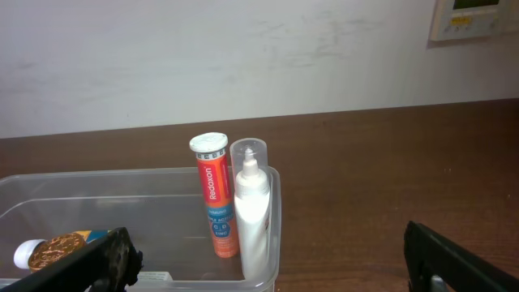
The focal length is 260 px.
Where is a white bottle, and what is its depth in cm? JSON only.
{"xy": [253, 187], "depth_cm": 21.5}
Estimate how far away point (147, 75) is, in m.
0.591
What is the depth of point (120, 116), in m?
0.648
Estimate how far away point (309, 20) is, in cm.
51.5
